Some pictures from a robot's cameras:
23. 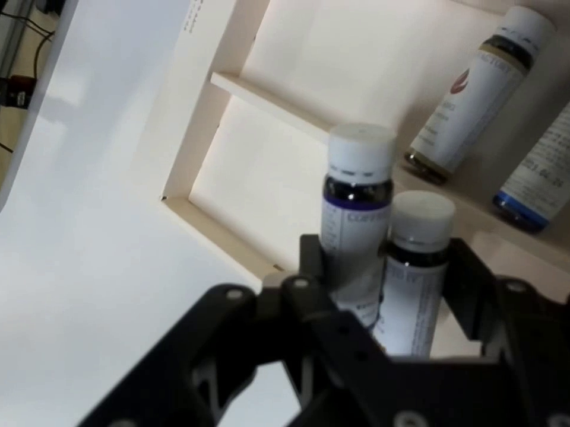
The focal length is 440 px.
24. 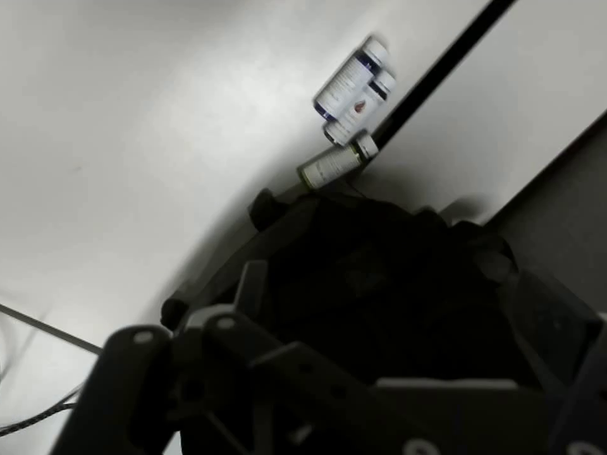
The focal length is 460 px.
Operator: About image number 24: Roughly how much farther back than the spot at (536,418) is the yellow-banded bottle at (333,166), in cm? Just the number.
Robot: 35.5
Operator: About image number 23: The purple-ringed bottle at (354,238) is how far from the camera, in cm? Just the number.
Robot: 14.1
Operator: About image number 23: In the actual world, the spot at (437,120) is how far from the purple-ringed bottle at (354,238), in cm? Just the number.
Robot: 8.6
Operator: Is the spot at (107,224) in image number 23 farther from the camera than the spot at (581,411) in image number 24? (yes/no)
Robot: Yes
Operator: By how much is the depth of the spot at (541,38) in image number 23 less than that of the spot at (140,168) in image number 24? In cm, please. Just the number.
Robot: 27.4
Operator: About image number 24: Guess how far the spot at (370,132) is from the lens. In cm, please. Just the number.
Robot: 44.9
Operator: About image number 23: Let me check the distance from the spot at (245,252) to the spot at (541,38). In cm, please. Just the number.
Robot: 18.4
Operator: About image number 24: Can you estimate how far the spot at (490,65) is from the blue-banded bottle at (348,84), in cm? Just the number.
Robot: 13.9
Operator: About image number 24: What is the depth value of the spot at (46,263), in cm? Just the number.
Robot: 49.3
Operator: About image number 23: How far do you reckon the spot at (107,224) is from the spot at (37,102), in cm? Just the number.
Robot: 14.8
